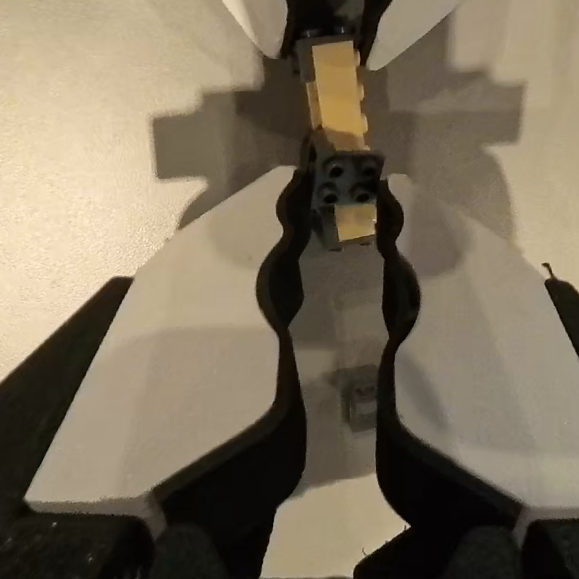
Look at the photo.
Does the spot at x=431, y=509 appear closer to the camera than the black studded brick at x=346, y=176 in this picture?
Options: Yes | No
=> Yes
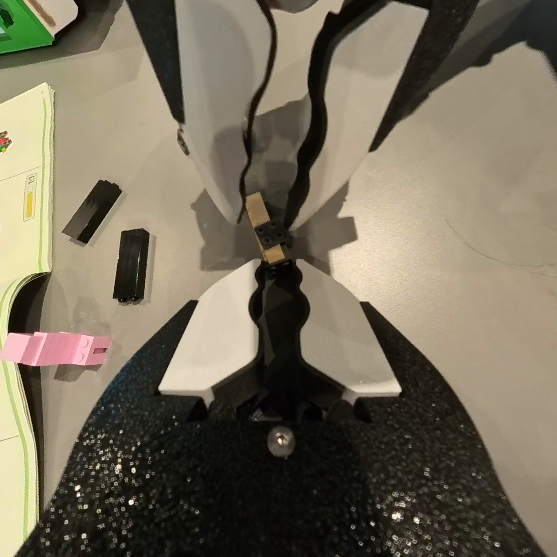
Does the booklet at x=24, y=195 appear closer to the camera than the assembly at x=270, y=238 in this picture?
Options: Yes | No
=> No
